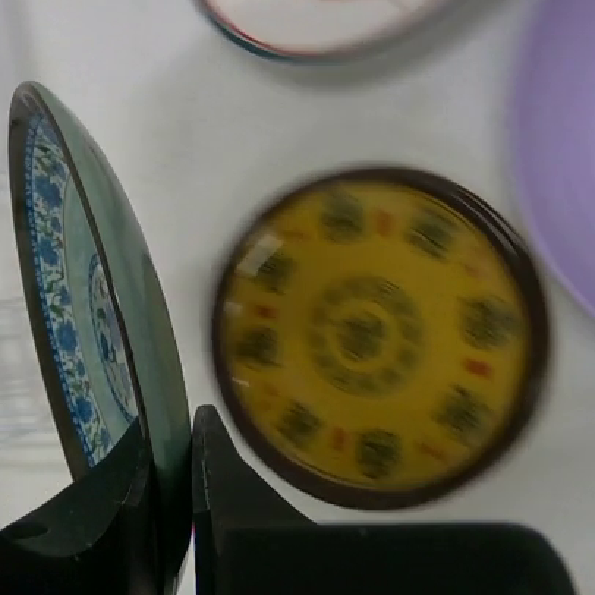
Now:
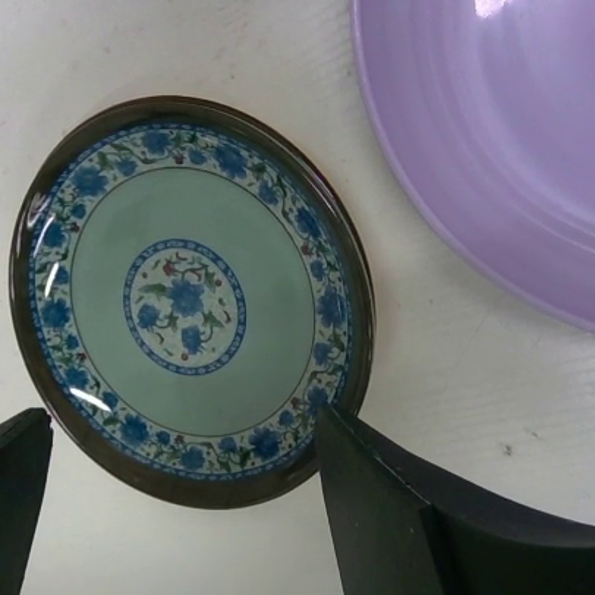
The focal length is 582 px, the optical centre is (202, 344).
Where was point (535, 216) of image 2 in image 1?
out of view
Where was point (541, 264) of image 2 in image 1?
out of view
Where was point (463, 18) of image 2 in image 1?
out of view
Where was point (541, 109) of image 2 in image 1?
out of view
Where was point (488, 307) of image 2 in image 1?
out of view
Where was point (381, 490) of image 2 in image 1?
on the gripper
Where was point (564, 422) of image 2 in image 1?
out of view
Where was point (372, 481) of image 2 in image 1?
on the gripper
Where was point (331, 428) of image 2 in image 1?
on the gripper
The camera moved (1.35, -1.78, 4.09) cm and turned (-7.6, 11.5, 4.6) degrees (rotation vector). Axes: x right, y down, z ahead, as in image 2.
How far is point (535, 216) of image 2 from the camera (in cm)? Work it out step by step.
Same point in image 1: out of view, so can't triangulate
Estimated depth ≈ 17.2 cm
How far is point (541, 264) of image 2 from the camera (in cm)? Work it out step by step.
Same point in image 1: out of view, so can't triangulate
Estimated depth ≈ 16.6 cm
